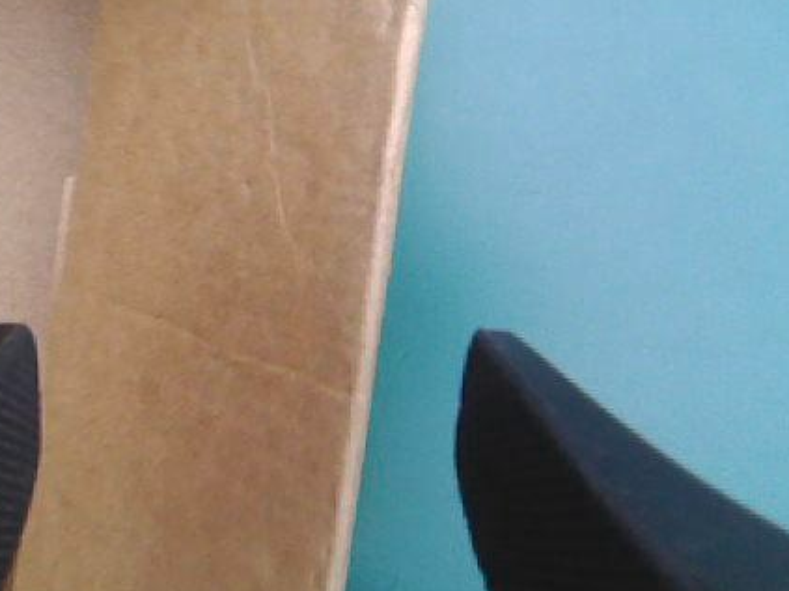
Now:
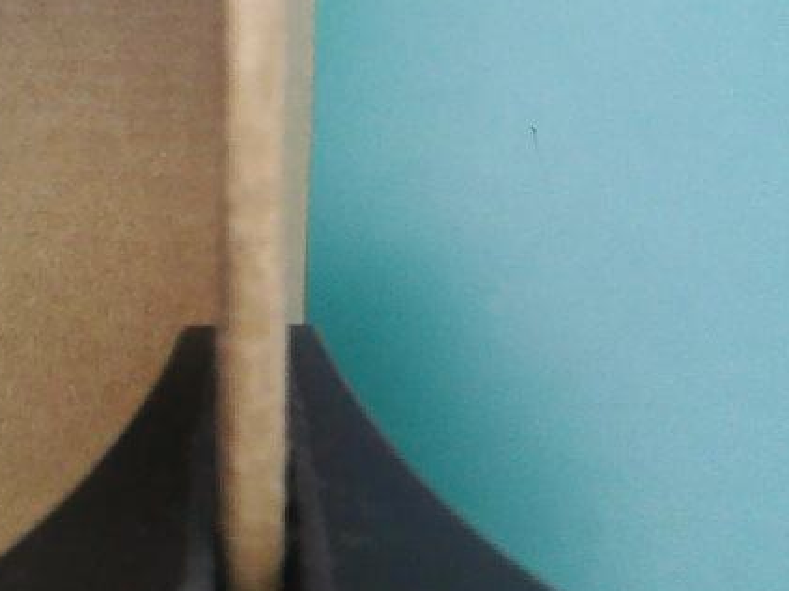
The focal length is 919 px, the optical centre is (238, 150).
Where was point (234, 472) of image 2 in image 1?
moved
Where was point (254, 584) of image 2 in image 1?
moved
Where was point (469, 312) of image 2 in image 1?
[482, 217]
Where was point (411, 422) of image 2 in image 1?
[395, 354]
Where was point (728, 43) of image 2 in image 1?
out of view
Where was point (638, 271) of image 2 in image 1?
[713, 176]
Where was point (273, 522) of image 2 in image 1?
moved
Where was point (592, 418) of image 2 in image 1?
[630, 362]
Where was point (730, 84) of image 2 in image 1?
out of view
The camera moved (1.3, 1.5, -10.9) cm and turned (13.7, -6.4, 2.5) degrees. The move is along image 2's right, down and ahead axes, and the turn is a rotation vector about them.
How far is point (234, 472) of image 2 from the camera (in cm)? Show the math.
In image 1: it moved, so can't triangulate
Depth by eye ≈ 7.8 cm
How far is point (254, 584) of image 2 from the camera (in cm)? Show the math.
In image 1: it moved, so can't triangulate
Depth by eye ≈ 8.1 cm
